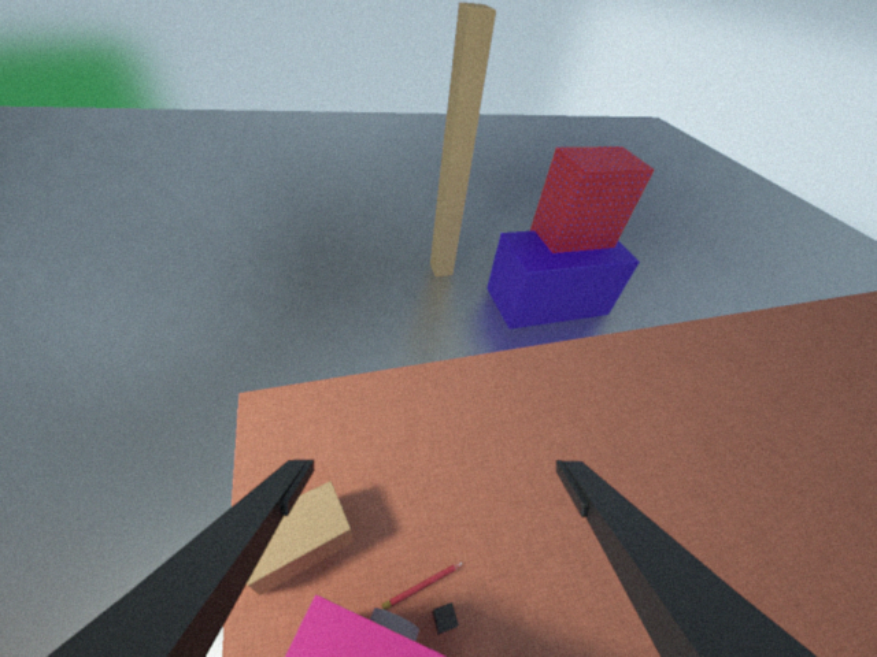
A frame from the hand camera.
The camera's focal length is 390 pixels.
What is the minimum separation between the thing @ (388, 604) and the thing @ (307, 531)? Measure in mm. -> 83 mm
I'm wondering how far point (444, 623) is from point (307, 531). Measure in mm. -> 198 mm
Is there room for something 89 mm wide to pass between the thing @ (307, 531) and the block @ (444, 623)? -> yes
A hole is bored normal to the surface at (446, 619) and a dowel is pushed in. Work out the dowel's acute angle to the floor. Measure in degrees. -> 88 degrees
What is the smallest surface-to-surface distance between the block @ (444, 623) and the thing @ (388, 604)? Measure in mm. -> 26 mm
